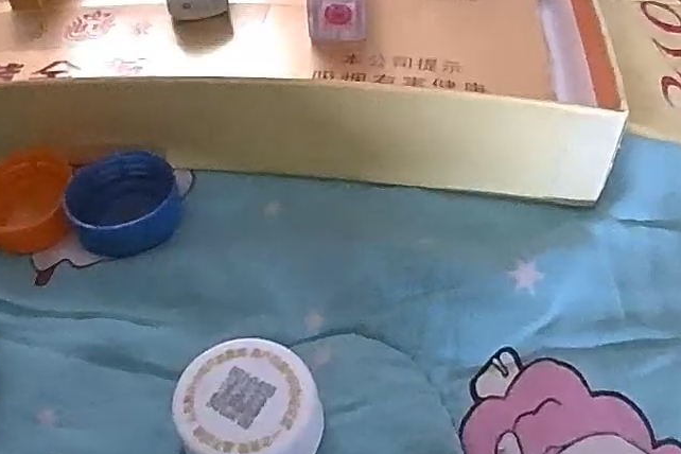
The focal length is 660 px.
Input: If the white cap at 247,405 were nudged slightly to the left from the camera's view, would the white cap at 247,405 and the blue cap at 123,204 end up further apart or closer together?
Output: closer together
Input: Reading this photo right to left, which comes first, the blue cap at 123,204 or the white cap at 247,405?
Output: the white cap
